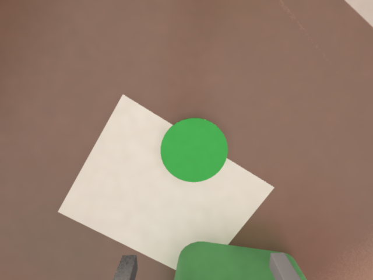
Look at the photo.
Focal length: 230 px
Prompt: whats closer to the camera the coaster at (193, 150) or the spot at pixel (80, 249)
Response: The coaster at (193, 150)

Prompt: Report the depth value at the spot at pixel (227, 51). Measure in millimeters.
Response: 285 mm

Prompt: Could you check if the spot at pixel (108, 230) is closer to the camera than 170 mm? Reply YES or NO.
Response: NO

Prompt: What distance is the spot at pixel (201, 150) from the camera at? Measure in millimeters.
Response: 314 mm

Prompt: Is the spot at pixel (363, 274) nearer to the point the photo was taken from than the spot at pixel (56, 81)? Reply YES or NO.
Response: NO

